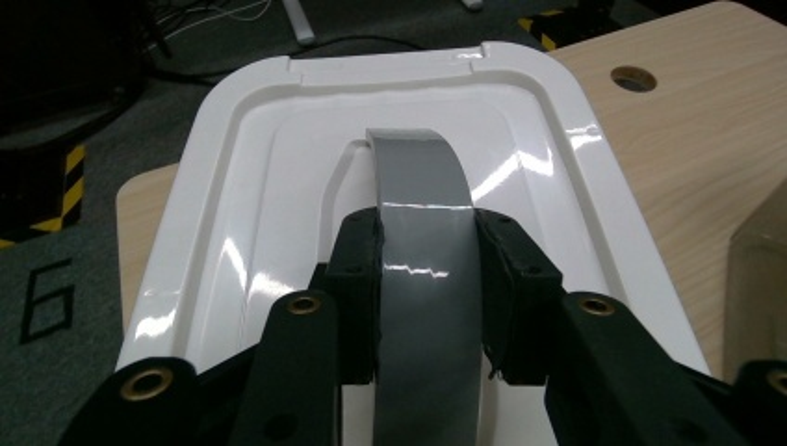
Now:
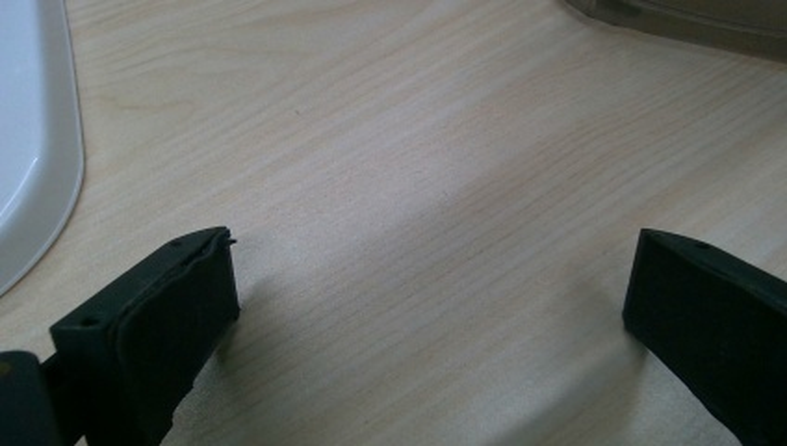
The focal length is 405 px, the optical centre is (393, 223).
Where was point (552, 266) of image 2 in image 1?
out of view
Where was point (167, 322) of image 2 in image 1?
on the gripper
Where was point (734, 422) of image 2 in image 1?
on the gripper
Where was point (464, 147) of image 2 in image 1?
out of view
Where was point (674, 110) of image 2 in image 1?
out of view
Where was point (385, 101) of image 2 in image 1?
out of view
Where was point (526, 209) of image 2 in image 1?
out of view
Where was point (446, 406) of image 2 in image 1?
out of view
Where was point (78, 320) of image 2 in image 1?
on the gripper
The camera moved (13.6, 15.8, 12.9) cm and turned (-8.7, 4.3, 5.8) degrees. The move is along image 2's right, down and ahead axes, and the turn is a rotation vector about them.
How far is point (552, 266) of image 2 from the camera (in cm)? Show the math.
Match in image 1: out of view, so can't triangulate
Depth by eye ≈ 10.5 cm
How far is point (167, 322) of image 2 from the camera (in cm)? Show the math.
Match in image 1: it moves with the camera, so can't triangulate
Depth by eye ≈ 6.5 cm
